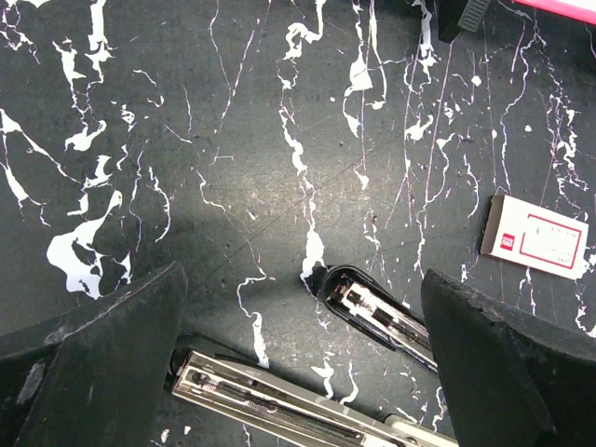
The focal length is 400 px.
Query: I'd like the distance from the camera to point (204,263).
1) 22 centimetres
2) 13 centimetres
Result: 1
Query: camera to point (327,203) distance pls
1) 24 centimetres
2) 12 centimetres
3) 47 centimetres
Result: 1
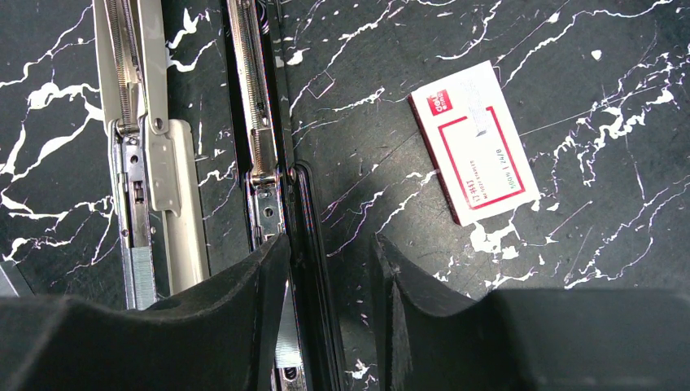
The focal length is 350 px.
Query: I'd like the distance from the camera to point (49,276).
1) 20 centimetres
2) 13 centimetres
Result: 1
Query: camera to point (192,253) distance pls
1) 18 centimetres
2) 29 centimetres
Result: 1
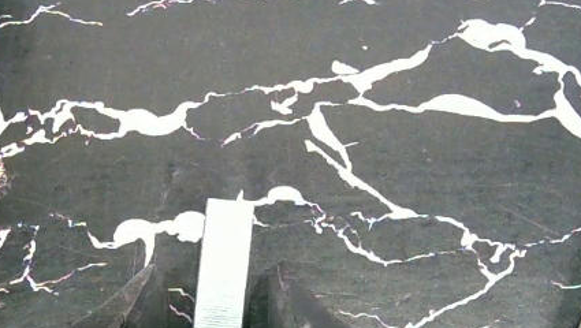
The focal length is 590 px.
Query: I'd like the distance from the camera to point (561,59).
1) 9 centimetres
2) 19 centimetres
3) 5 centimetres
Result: 2
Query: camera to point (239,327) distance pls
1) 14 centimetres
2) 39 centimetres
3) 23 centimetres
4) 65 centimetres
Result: 1
